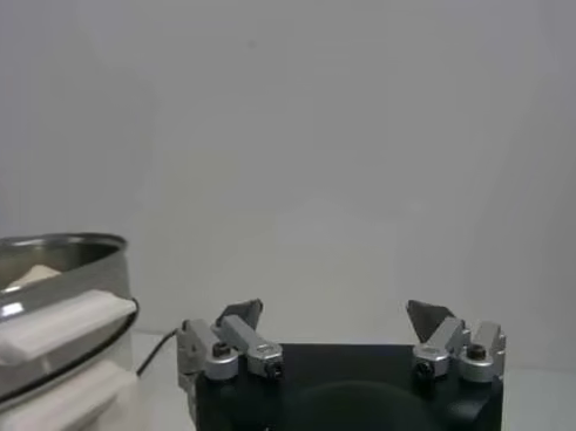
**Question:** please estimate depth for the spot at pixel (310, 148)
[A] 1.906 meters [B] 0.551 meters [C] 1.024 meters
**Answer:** B

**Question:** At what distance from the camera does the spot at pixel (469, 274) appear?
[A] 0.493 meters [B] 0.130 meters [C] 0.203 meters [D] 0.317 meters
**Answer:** A

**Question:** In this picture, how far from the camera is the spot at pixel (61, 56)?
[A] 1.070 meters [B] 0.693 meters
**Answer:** B

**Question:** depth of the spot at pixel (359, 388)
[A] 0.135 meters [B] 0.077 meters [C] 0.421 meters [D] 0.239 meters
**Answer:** A

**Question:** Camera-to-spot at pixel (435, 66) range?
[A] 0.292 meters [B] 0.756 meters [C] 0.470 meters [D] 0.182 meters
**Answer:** C

